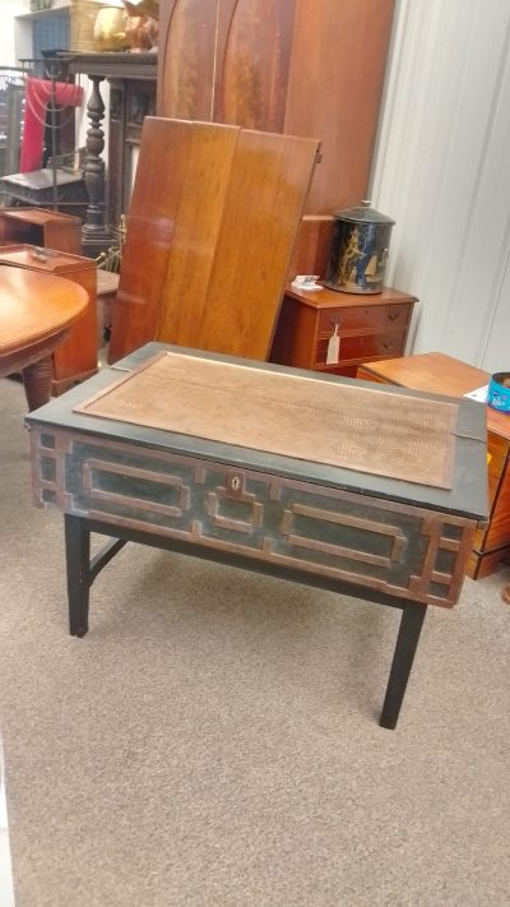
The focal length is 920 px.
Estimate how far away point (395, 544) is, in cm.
222.3
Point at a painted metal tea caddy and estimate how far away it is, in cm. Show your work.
Position in the image: (358, 250)
Edges: (352, 292), (366, 200)
Apparent size = sqrt((366 - 352)^2 + (292 - 200)^2) = 93 px
Real size ≈ 37.0 cm
Depth = focal length * real size / apparent size = 920 * 37.0 / 93 = 366.0 cm
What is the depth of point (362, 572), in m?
2.276
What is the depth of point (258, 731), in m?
2.462
